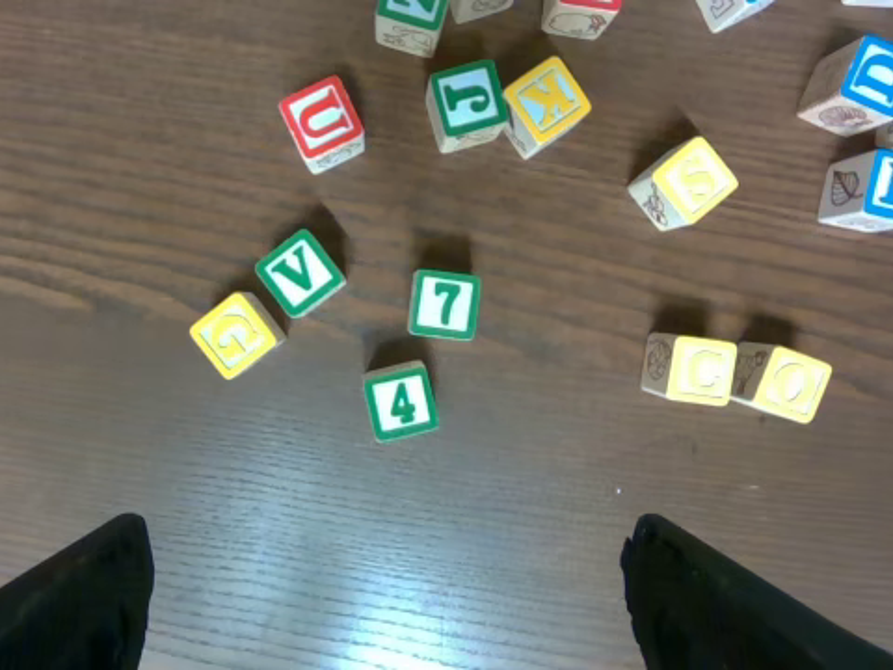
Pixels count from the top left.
> Would moving the blue-edged cube at pixel 877,194 a bit to the right, as the camera sees it, bring it sideways closer to the green cube at pixel 447,291?
no
> Which side of the frame, left or right, would you cut away to lose the green cube at pixel 447,291 while keeping the blue-edged cube at pixel 877,194?
left
